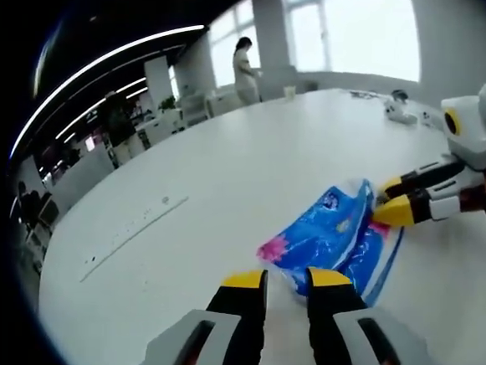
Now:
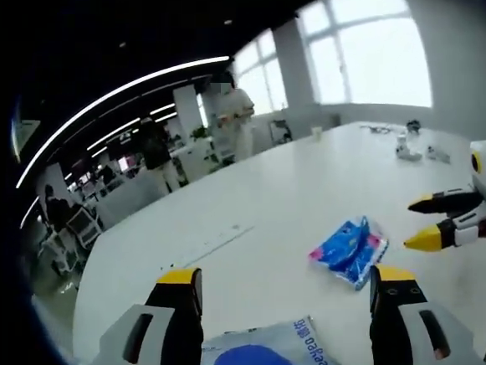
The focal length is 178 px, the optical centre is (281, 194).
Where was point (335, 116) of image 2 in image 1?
[312, 84]
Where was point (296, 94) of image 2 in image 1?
[271, 61]
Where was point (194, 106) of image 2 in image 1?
[166, 79]
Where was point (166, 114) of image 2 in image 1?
[137, 89]
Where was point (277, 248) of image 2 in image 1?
[211, 234]
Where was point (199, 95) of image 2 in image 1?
[171, 67]
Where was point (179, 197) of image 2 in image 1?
[123, 171]
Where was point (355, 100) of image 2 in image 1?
[335, 68]
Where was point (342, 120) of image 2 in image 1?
[320, 87]
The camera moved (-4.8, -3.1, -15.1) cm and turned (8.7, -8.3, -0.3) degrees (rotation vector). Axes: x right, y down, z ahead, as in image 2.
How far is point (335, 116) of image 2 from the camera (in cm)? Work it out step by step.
In image 1: (312, 84)
Lens distortion: too large to triangulate
Depth: about 230.7 cm
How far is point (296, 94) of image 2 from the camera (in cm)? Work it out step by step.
In image 1: (271, 61)
Lens distortion: too large to triangulate
Depth: about 262.8 cm
